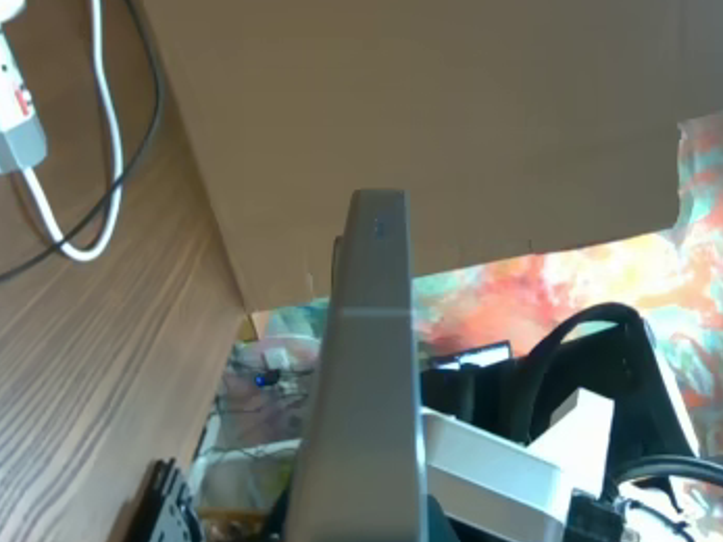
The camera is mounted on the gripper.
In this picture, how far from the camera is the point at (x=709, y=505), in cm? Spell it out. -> two hundred eighty-nine centimetres
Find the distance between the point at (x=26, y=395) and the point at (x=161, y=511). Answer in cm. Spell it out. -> eighteen centimetres
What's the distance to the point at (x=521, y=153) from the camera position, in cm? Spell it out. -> eighty-eight centimetres
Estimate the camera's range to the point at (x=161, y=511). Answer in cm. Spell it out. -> sixty-one centimetres
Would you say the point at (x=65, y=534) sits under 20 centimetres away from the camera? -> no
